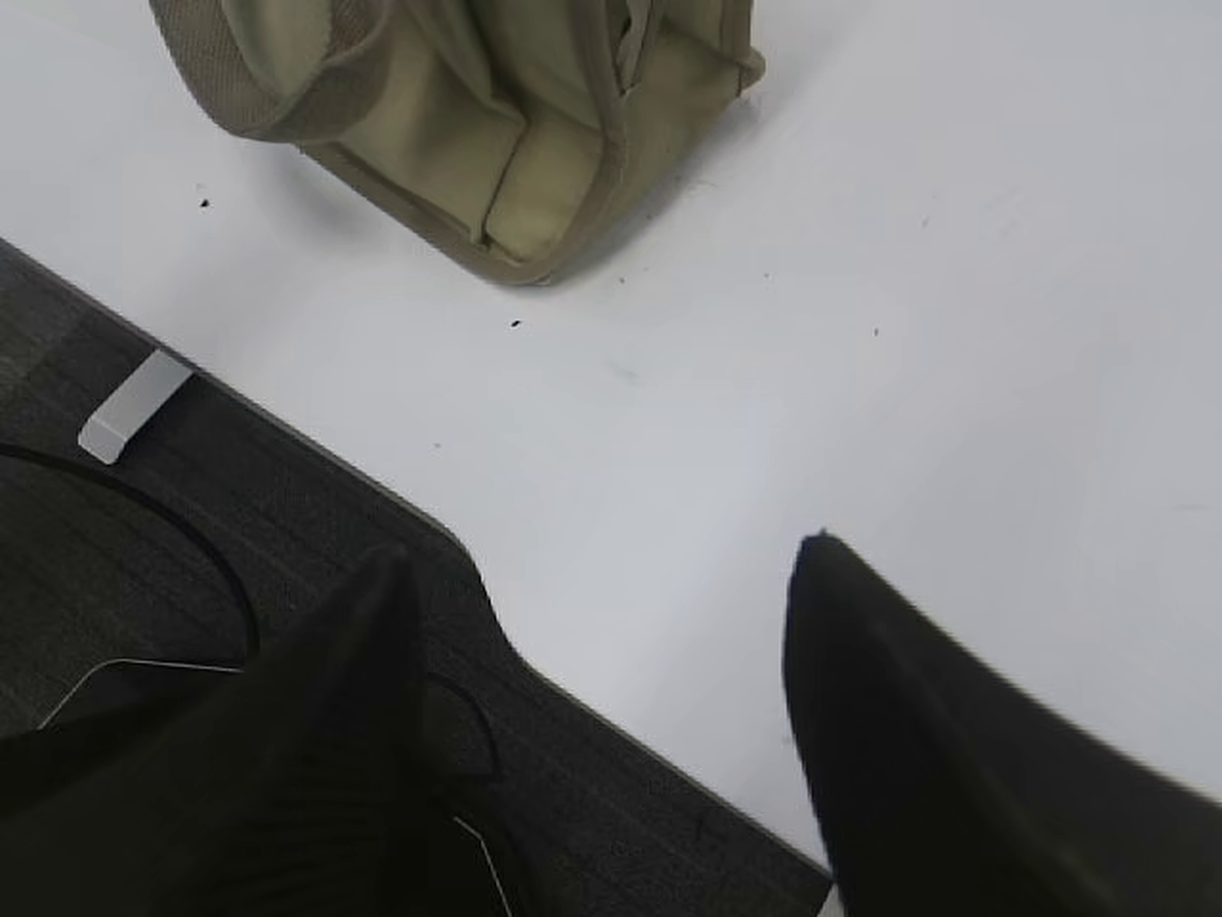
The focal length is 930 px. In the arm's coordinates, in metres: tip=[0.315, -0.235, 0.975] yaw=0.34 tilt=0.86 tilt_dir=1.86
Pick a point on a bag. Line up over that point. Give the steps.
Bag: pixel (503, 125)
Where the gripper would land: (541, 826)
Gap right in the picture ≈ -0.023 m
Gap up in the picture ≈ 0.210 m
Picture right, in the arm's axes = (cos(yaw), sin(yaw)) = (cos(0.34), sin(0.34)) = (0.943, 0.333)
Picture up, in the arm's axes = (-sin(yaw), cos(yaw)) = (-0.333, 0.943)
Move = gap right × picture right + gap up × picture up = -0.023 × (0.943, 0.333) + 0.210 × (-0.333, 0.943) = (-0.092, 0.190) m
Goal = tip + move = (0.315, -0.235) + (-0.092, 0.190) = (0.223, -0.045) m
Length of the move = √((-0.092)² + 0.190²) = 0.211 m
Already lined up (within 0.02 m)? 0.211 ≥ 0.02, so no
